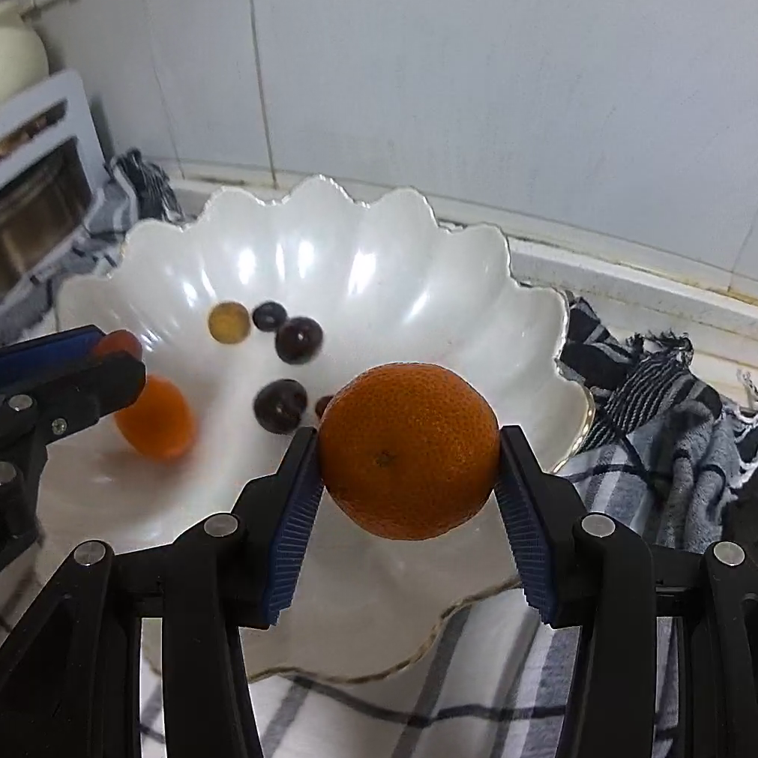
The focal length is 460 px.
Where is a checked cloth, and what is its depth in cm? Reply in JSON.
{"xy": [663, 434], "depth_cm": 21.2}
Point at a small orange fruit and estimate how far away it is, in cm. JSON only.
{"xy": [158, 418], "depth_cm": 19.9}
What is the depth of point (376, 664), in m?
0.108
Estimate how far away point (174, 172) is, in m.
0.366
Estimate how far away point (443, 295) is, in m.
0.276
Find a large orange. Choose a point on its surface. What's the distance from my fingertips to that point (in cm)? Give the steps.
Where the fingertips would meet: pixel (412, 439), depth ~ 12.9 cm
Large orange: pixel (408, 447), depth ~ 9.9 cm
Forward = object depth - fingertip depth = 9.9 - 12.9 = -3.0 cm
Right of the fingertips ~ -0.1 cm
Down from the fingertips ~ -0.7 cm
Total distance = sqrt(forward**2 + right**2 + down**2) = sqrt((-3.0)**2 + (-0.1)**2 + (-0.7)**2) = 3.1 cm
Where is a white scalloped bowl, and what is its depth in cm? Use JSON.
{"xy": [386, 262], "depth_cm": 29.1}
